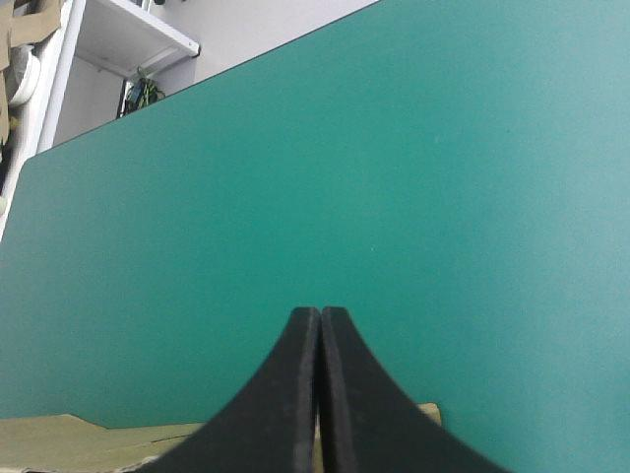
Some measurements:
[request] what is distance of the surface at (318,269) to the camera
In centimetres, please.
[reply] 38.1
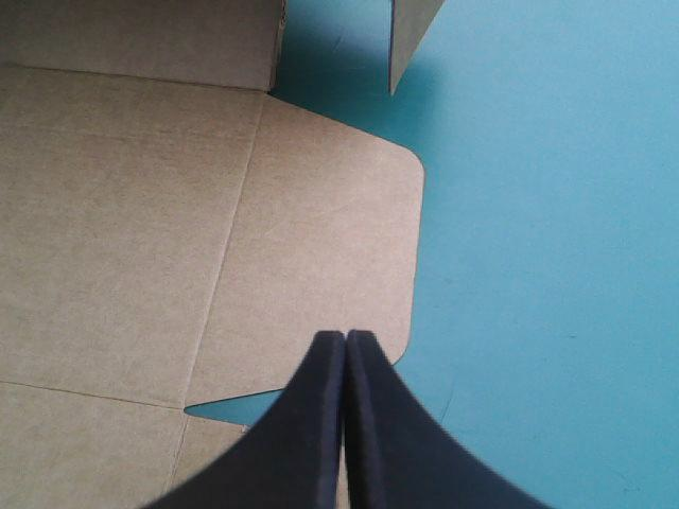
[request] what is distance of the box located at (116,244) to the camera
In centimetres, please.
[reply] 27.3
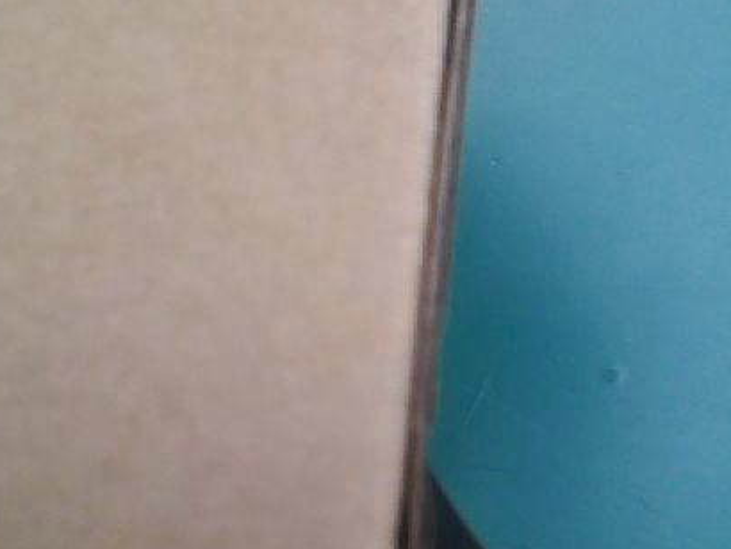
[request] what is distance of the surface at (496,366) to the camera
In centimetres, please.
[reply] 25.2
